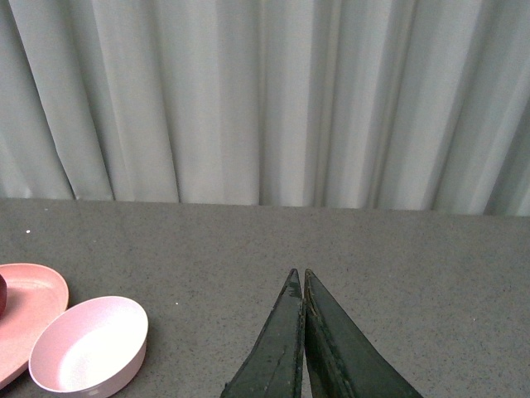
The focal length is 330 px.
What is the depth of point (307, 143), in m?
0.642
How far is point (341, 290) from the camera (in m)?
0.492
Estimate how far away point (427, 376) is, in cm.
37.6
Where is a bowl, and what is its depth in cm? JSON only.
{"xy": [89, 345], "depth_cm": 39.2}
